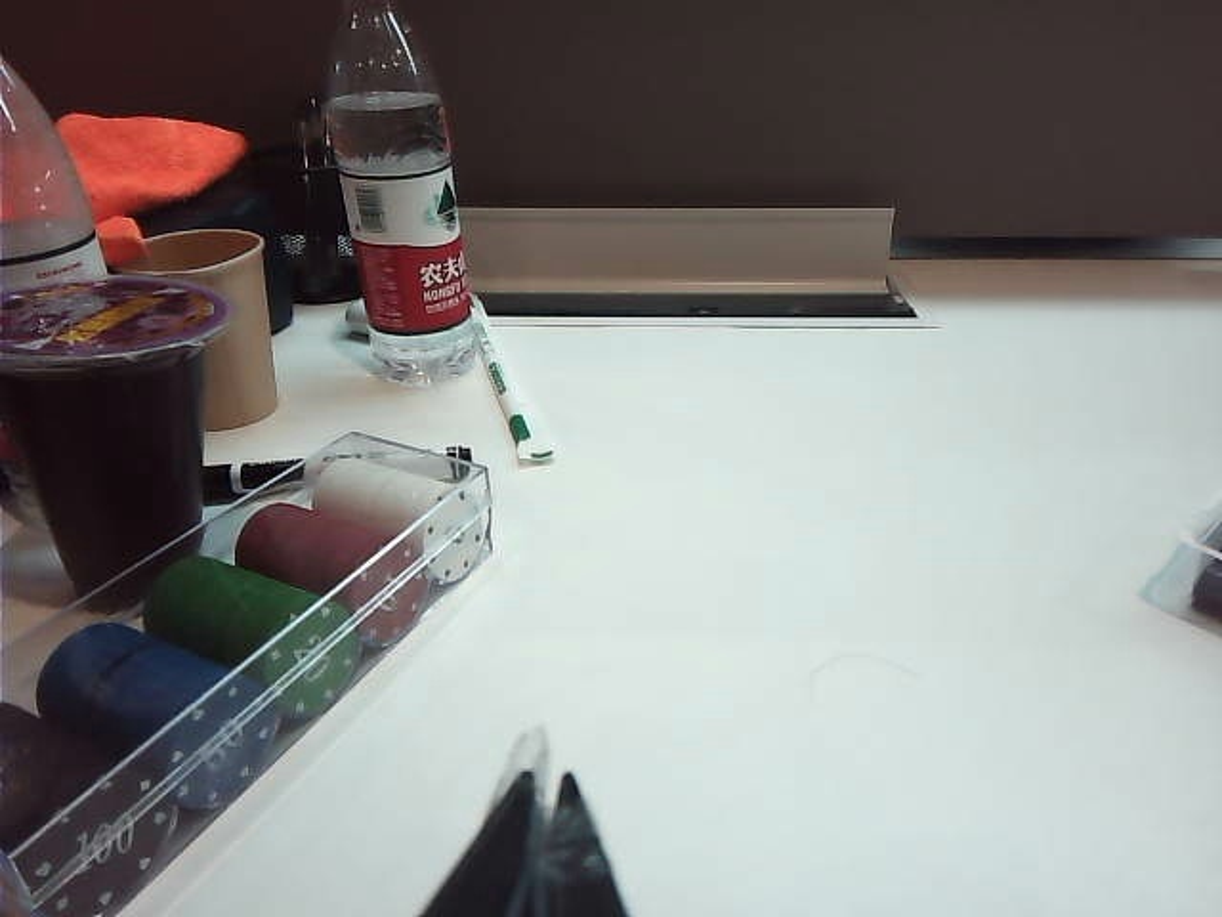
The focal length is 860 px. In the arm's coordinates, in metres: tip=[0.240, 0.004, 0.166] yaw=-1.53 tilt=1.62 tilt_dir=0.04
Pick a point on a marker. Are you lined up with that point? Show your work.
Marker: pixel (531, 449)
Going straight down, the gripper lands: below the picture
Gap right in the picture ≈ -0.049 m
Gap up in the picture ≈ 0.337 m
Picture right, in the arm's axes = (cos(yaw), sin(yaw)) = (cos(-1.53), sin(-1.53)) = (0.041, -0.999)
Picture up, in the arm's axes = (-sin(yaw), cos(yaw)) = (0.999, 0.041)
Move = gap right × picture right + gap up × picture up = -0.049 × (0.041, -0.999) + 0.337 × (0.999, 0.041) = (0.335, 0.063) m
New position = tip + move = (0.240, 0.004) + (0.335, 0.063) = (0.575, 0.067) m
Distance to move = √(0.335² + 0.063²) = 0.341 m
Lined up (within 0.02 m)? 0.341 ≥ 0.02, so no
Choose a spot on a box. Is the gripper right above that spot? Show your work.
Box: pixel (172, 698)
Going straight down, the gripper lands: below the picture
Gap right in the picture ≈ -0.131 m
Gap up in the picture ≈ 0.130 m
Picture right, in the arm's axes = (cos(yaw), sin(yaw)) = (cos(-1.53), sin(-1.53)) = (0.041, -0.999)
Picture up, in the arm's axes = (-sin(yaw), cos(yaw)) = (0.999, 0.041)
Move = gap right × picture right + gap up × picture up = -0.131 × (0.041, -0.999) + 0.130 × (0.999, 0.041) = (0.124, 0.136) m
New position = tip + move = (0.240, 0.004) + (0.124, 0.136) = (0.364, 0.140) m
Distance to move = √(0.124² + 0.136²) = 0.184 m
Lined up (within 0.02 m)? 0.184 ≥ 0.02, so no
